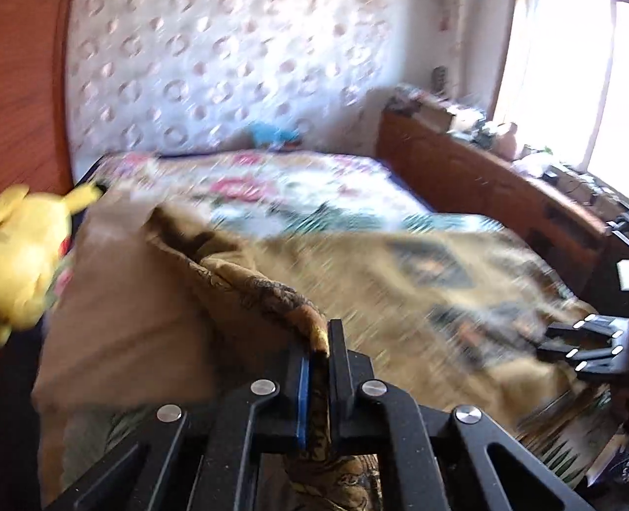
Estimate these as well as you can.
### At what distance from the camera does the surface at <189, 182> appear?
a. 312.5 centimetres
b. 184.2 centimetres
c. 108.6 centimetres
c.

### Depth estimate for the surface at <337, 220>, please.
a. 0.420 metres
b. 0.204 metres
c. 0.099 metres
a.

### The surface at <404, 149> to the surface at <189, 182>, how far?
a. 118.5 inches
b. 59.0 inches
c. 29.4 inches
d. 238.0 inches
b.

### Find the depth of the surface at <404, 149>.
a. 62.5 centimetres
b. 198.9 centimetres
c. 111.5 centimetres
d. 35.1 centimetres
b.

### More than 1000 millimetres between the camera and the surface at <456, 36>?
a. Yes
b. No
a.

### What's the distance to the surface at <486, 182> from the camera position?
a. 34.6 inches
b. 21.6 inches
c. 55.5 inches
c.

